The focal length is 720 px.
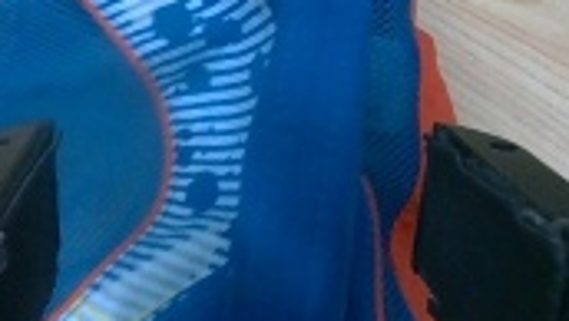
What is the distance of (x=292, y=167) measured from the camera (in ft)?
0.423

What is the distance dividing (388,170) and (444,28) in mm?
83

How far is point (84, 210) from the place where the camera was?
18.1 cm

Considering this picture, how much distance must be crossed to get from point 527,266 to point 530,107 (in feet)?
0.572

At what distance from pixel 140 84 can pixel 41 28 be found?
0.031 metres

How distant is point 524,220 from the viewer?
0.266 ft

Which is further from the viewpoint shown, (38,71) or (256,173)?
(38,71)

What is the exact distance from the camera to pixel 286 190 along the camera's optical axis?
128 mm

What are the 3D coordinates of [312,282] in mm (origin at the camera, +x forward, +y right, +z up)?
(126, 4, -21)

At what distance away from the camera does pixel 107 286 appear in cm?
16.7

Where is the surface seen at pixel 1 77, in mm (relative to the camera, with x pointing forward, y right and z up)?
(186, -77, 23)

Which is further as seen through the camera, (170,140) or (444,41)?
(444,41)

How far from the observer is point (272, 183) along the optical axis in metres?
0.128

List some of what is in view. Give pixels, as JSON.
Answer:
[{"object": "cap", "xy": [229, 180]}]

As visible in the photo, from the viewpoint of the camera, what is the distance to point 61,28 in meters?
0.184

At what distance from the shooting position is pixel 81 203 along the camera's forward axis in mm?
182

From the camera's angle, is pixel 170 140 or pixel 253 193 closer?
pixel 253 193
